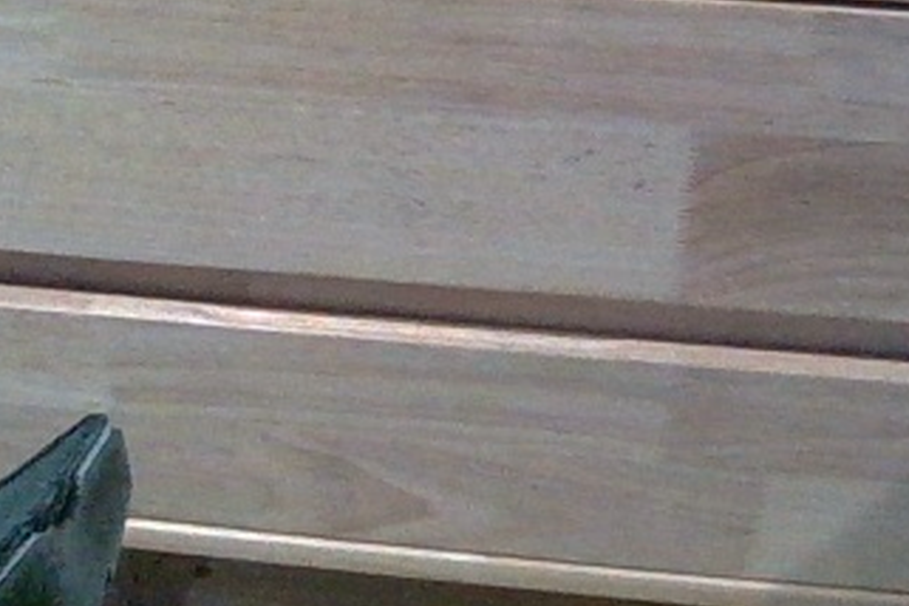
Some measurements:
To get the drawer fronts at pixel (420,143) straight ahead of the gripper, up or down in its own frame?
down
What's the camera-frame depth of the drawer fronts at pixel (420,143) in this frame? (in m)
0.422
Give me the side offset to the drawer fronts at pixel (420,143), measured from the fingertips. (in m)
left by 0.027
